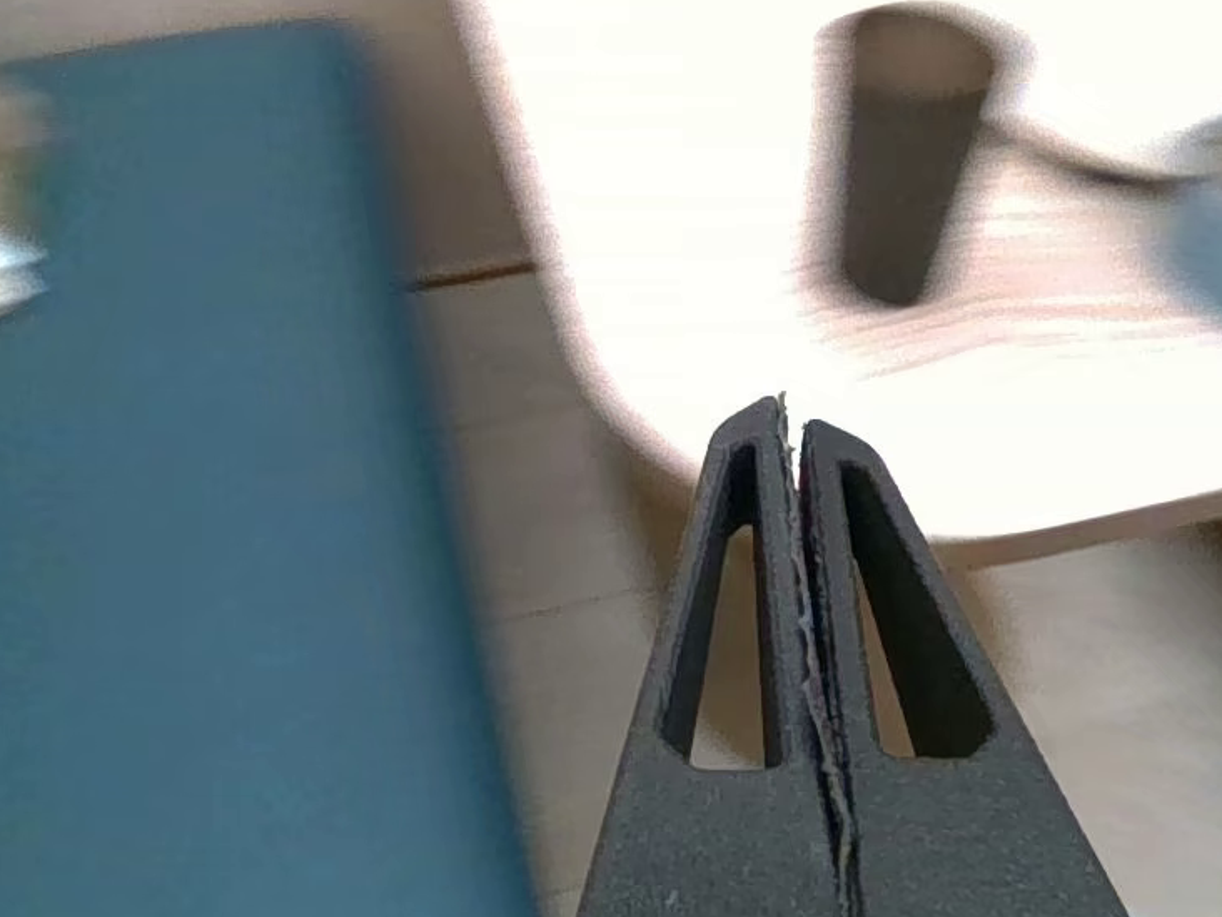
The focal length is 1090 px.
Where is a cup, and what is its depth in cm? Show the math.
Pixel: (924, 59)
Opposite edges: (916, 301), (920, 6)
Size in pixels = √((920 − 916)² + (301 − 6)²) = 295 px
True size ≈ 12.6 cm
Distance = focal length × true size / size in pixels = 1090 × 12.6 / 295 = 46.6 cm
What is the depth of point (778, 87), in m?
0.644
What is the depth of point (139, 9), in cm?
128.8
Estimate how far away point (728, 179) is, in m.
0.578
